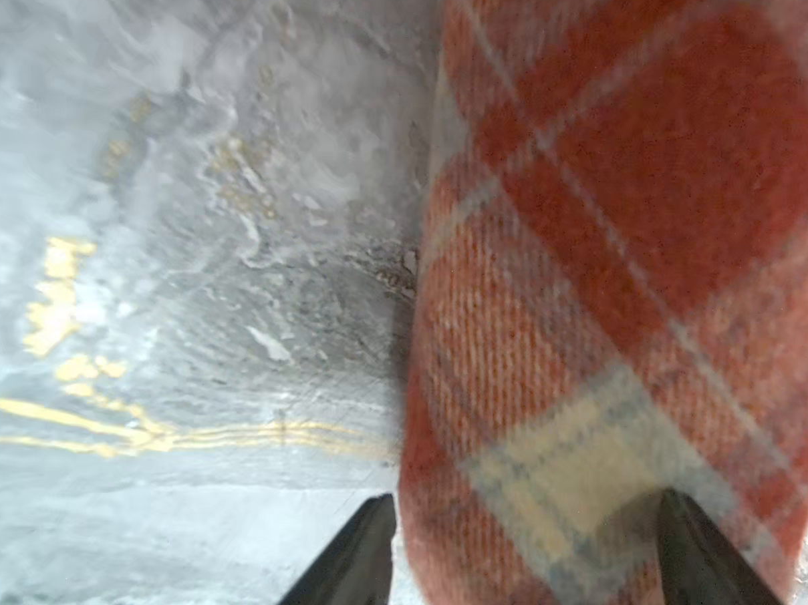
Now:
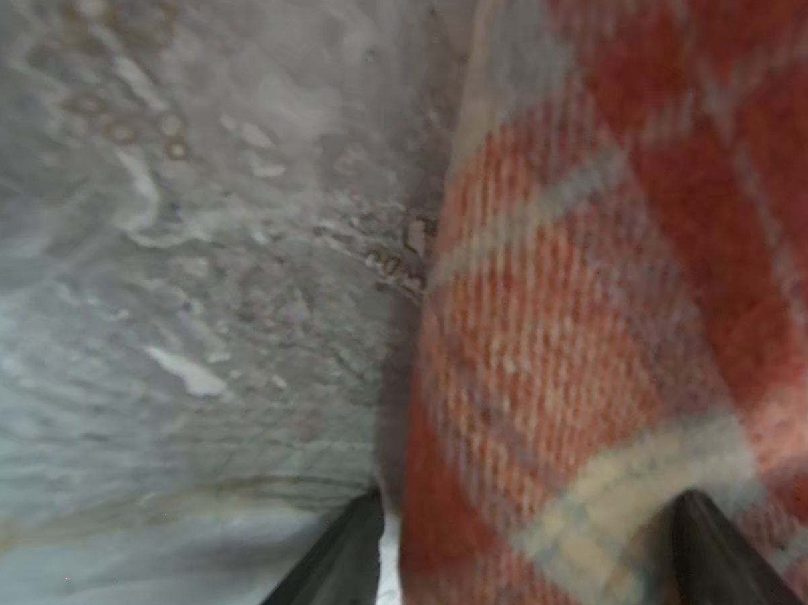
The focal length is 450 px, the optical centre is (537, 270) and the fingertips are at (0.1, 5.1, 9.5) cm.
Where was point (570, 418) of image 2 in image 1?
[491, 376]
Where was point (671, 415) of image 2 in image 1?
[580, 380]
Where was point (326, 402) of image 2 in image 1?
[352, 372]
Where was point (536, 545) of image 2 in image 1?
[479, 479]
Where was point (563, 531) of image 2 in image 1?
[503, 481]
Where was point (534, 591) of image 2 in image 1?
[477, 513]
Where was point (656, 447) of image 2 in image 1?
[576, 417]
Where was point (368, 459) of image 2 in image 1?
[381, 418]
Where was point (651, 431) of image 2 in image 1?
[567, 400]
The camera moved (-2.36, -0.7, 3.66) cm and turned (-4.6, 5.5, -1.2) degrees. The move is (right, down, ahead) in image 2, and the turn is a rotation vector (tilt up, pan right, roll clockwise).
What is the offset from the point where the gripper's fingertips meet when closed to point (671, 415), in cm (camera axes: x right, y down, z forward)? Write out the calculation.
In image 1: (580, 380)
Lens distortion: small
Without the rotation = (580, 380) rotated by (4.6, -5.5, 1.2) degrees = (534, 342)
Parallax in x = 534 - 671 = -137 px
Pixels from centre = 534 - 537 = -3 px
Depth = (focal length * move right - pixels from centre * move ahead) / parallax = (450 * (-2.36) - (-3) * 3.66) / (-137) = (-1062 - (-10.98)) / (-137) = -1051.02 / (-137) = 7.7 cm
Right of the camera ~ 2.3 cm
Down from the camera ~ 2.3 cm
From the fingertips = (right, down, depth) - fingertips = (2.3, 2.3, 7.7) - (0.1, 5.1, 9.5) = (2.2, -2.8, -1.8) cm
Between the fingers? no
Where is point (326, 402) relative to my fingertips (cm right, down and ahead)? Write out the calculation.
In image 1: (352, 372)
Lens distortion: small
Without the rotation = (352, 372) rotated by (4.6, -5.5, 1.2) degrees = (301, 334)
Parallax in y = 334 - 402 = -68 px
Pixels from centre = 334 - 270 = 64 px
Depth = (focal length * move down - pixels from centre * move ahead) / parallax = (450 * (-0.7) - 64 * 3.66) / (-68) = (-315 - 234.24) / (-68) = -549.24 / (-68) = 8.1 cm
Right of the camera ~ -3.8 cm
Down from the camera ~ 2.2 cm
From the fingertips = (right, down, depth) - fingertips = (-3.8, 2.2, 8.1) - (0.1, 5.1, 9.5) = (-3.9, -2.9, -1.4) cm
Between the fingers? no
